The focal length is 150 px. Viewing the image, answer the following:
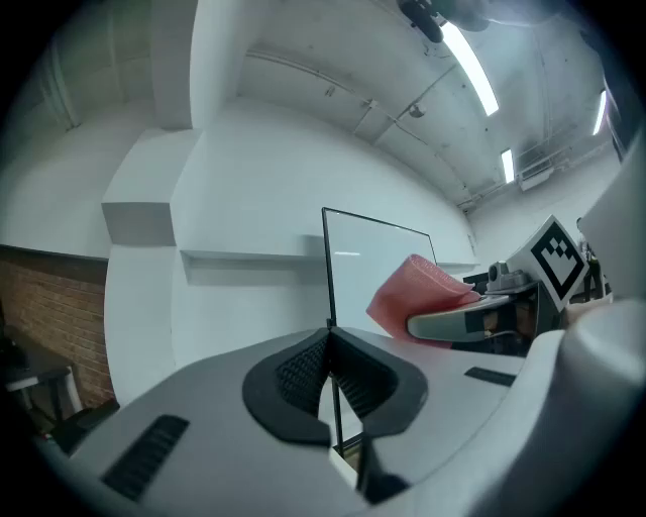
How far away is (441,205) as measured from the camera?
2412mm

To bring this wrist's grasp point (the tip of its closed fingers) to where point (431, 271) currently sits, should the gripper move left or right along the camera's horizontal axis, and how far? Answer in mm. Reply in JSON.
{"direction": "right", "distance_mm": 80}

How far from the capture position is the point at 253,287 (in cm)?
81.5

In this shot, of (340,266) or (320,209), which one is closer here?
(340,266)

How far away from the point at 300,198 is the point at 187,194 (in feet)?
2.153

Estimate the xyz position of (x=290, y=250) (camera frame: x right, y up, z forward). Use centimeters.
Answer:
(-18.3, 3.1, 80.6)

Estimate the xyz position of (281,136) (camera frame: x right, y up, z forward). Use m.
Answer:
(-0.355, 0.985, 1.041)

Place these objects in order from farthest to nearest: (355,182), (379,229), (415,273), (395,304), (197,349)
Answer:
1. (355,182)
2. (379,229)
3. (197,349)
4. (395,304)
5. (415,273)

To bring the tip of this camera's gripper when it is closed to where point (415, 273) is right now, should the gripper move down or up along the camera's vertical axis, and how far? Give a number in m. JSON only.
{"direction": "up", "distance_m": 0.040}

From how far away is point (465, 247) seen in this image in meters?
2.585

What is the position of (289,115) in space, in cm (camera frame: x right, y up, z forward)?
(-35.2, 141.2, 118.6)

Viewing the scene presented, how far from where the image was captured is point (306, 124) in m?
1.247

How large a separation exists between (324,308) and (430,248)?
1163 millimetres

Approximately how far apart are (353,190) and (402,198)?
800mm

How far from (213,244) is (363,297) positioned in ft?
2.606

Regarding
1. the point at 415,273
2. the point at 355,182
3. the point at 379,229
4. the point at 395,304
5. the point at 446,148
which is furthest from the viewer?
the point at 446,148

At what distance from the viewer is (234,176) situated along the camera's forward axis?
30.31 inches

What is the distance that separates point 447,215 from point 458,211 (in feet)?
4.578

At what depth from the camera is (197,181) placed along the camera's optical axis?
2.142 feet

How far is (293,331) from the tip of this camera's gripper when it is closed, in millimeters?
853

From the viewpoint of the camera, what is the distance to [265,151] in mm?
927

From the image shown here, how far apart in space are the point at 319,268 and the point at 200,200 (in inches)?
32.32

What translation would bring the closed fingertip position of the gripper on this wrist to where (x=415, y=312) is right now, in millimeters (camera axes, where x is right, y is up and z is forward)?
(78, 0, 17)

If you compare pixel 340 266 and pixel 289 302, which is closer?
pixel 340 266

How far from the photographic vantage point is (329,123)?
4.770 feet

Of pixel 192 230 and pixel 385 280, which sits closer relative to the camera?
pixel 192 230

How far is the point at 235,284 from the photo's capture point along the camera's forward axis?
77.4 cm
